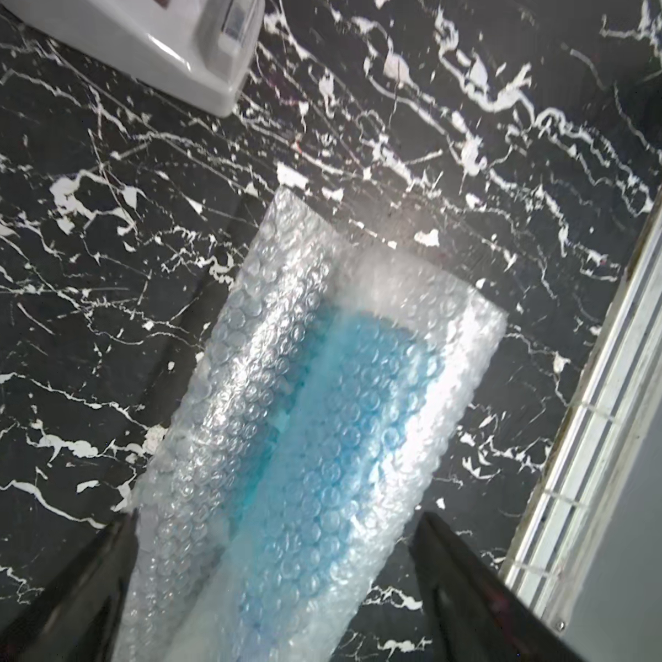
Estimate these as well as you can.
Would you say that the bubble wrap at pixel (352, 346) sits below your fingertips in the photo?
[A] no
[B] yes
A
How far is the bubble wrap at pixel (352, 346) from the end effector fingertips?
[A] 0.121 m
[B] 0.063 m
A
